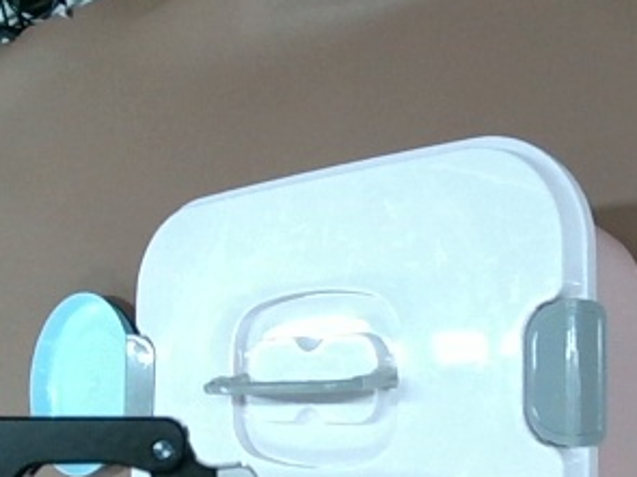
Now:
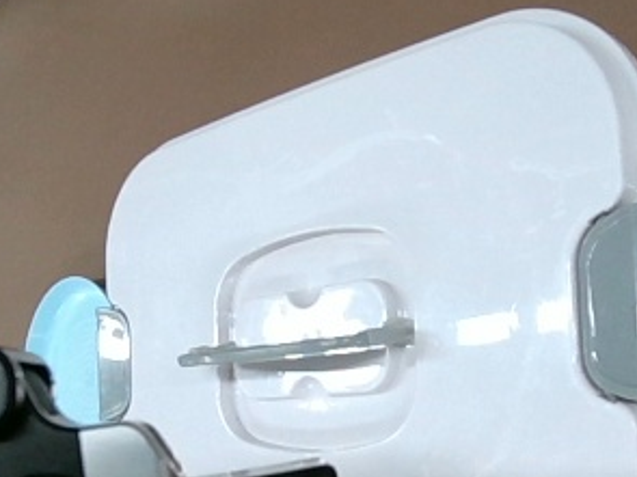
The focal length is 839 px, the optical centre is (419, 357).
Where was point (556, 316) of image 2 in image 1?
[508, 376]
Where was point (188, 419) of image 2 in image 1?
[206, 434]
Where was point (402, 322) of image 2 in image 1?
[389, 371]
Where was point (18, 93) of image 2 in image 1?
[38, 119]
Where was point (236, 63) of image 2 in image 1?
[247, 118]
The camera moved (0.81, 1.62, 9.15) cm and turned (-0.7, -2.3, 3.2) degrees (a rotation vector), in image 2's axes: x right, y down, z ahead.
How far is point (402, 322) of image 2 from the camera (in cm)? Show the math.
Match in image 1: (389, 371)
Lens distortion: small
Without the rotation = (389, 371) rotated by (0.7, 2.3, -3.2) degrees = (423, 361)
Parallax in y = 361 − 322 = 39 px
Pixels from centre = 361 − 357 = 4 px
Depth = (focal length × move down − pixels from centre × move ahead) ÷ parallax = (839 × 1.62 − 4 × 9.15) ÷ 39 = (1359.18 − 36.6) ÷ 39 = 1322.58 ÷ 39 = 33.9 cm
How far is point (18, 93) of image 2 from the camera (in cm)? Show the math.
Match in image 1: (38, 119)
Lens distortion: small
Without the rotation = (38, 119) rotated by (0.7, 2.3, -3.2) degrees = (64, 133)
Parallax in x = 64 − 18 = 46 px
Pixels from centre = 64 − 419 = -355 px
Depth = (focal length × move right − pixels from centre × move ahead) ÷ parallax = (839 × 0.81 − (-355) × 9.15) ÷ 46 = (679.59 − (-3248.25)) ÷ 46 = 3927.84 ÷ 46 = 85.4 cm
